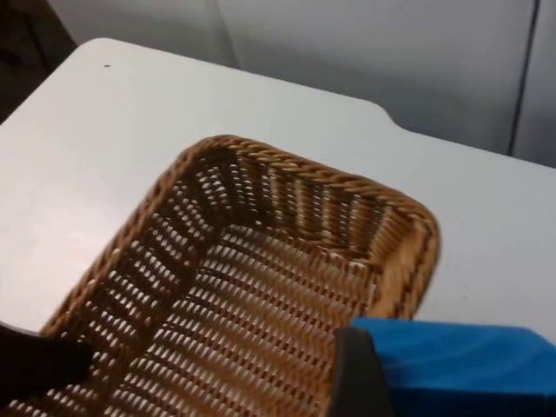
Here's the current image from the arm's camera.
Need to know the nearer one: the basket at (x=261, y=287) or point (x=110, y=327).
point (x=110, y=327)
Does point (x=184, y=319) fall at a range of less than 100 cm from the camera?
yes
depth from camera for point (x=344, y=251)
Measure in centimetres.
45.1 cm
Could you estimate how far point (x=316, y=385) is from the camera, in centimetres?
40.0 cm
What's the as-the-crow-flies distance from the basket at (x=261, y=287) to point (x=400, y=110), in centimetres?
35.2 cm
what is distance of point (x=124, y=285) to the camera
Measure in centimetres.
37.9 cm
